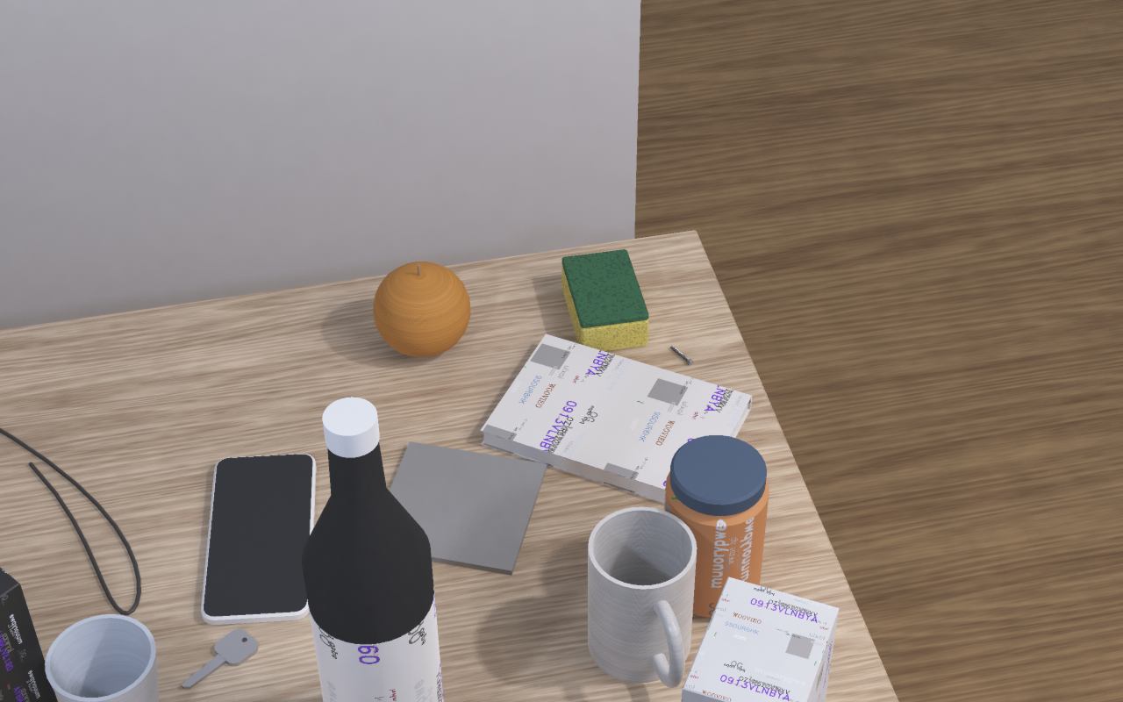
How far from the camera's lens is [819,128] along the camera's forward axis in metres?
2.764

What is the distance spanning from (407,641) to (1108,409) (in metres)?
1.461

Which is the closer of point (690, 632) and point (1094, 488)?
point (690, 632)

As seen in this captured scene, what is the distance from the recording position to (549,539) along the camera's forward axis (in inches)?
52.62

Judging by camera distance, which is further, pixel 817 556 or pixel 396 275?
pixel 396 275

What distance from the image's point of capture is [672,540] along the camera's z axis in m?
1.234

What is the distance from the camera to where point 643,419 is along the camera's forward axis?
1.405 meters

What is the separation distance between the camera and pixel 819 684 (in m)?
1.076

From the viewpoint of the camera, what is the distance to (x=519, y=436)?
1.392 meters

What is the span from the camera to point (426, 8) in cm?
168.0

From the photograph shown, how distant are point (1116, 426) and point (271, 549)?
4.363 ft

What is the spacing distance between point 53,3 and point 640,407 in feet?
2.087

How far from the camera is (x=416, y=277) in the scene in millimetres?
1442

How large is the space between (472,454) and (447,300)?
0.128 metres

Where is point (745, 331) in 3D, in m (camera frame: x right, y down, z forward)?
(0.243, -0.026, 2.431)

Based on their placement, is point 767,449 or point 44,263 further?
point 44,263

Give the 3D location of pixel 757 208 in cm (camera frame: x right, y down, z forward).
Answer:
(28.0, -20.4, 262.3)
